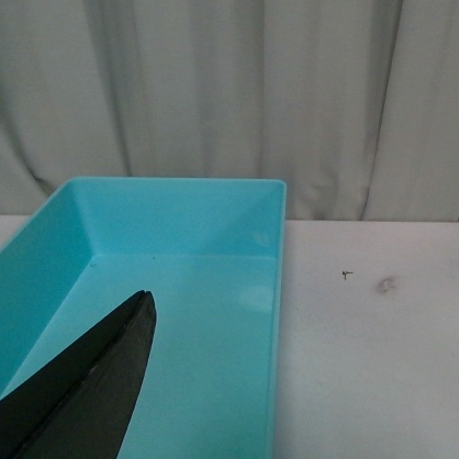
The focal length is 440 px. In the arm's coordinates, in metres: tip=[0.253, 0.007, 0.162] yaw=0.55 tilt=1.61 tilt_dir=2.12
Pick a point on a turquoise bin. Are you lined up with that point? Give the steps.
Turquoise bin: at (171, 294)
Going straight down, the gripper lands: below the picture
Error right in the picture ≈ -0.121 m
Error up in the picture ≈ 0.287 m
Picture right, in the arm's axes = (cos(yaw), sin(yaw)) = (cos(0.55), sin(0.55)) = (0.853, 0.523)
Picture up, in the arm's axes = (-sin(yaw), cos(yaw)) = (-0.523, 0.853)
Move = error right * picture right + error up * picture up = -0.121 * (0.853, 0.523) + 0.287 * (-0.523, 0.853) = (-0.253, 0.182) m
Goal = tip + move = (0.253, 0.007) + (-0.253, 0.182) = (0.000, 0.189) m
Distance to move = sqrt((-0.253)^2 + 0.182^2) = 0.312 m
Lined up (within 0.02 m)? 0.312 >= 0.02, so no
